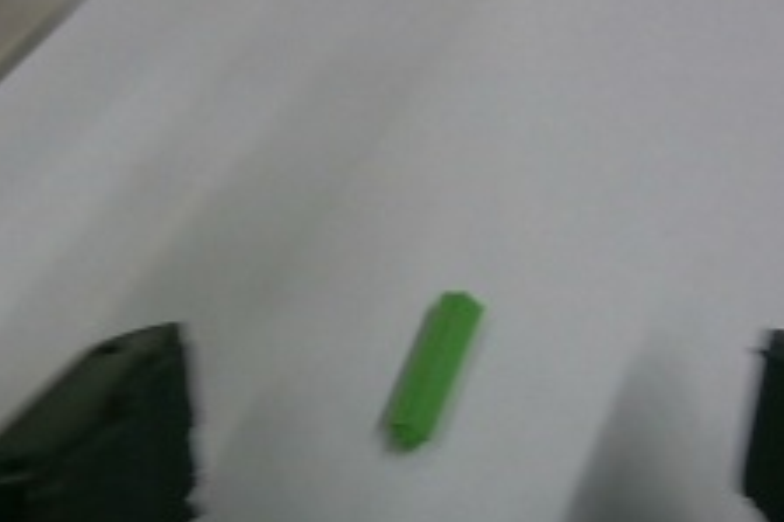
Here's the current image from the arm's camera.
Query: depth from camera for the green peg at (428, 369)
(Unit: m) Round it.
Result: About 0.11 m
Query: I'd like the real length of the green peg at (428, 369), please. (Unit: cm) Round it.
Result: About 3 cm
